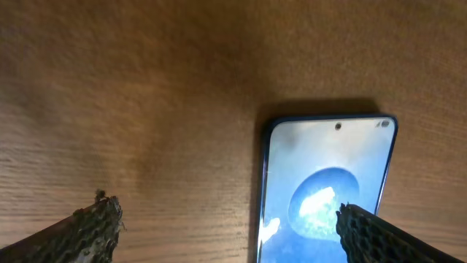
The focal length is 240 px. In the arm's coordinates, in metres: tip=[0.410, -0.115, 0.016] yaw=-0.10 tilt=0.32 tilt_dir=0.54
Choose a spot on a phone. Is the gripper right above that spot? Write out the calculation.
Phone: pixel (326, 153)
Where the gripper would land: (218, 183)
Error right in the picture ≈ 0.055 m
Error up in the picture ≈ 0.016 m
Picture right, in the arm's axes = (cos(yaw), sin(yaw)) = (cos(-0.10), sin(-0.10)) = (0.995, -0.100)
Picture up, in the arm's axes = (-sin(yaw), cos(yaw)) = (0.100, 0.995)
Move = error right × picture right + error up × picture up = 0.055 × (0.995, -0.100) + 0.016 × (0.100, 0.995) = (0.056, 0.010) m
Goal = tip + move = (0.410, -0.115) + (0.056, 0.010) = (0.466, -0.105) m
Length of the move = √(0.056² + 0.010²) = 0.057 m
Lined up (within 0.02 m)? 0.057 ≥ 0.02, so no
